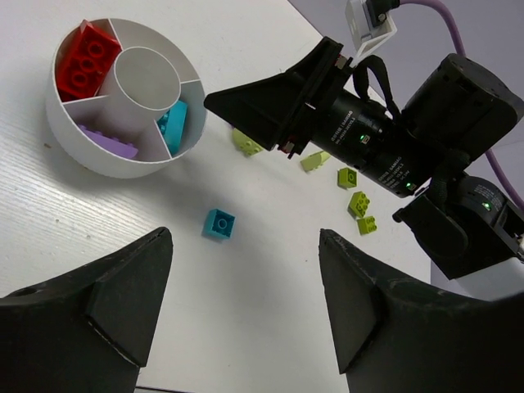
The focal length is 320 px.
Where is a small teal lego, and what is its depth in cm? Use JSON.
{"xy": [219, 224], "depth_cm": 42.9}
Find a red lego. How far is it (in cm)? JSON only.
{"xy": [93, 51], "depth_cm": 29.1}
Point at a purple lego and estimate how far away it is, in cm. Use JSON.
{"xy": [126, 151], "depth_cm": 32.7}
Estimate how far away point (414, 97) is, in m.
0.254
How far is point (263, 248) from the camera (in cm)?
49.3
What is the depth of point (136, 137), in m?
0.345
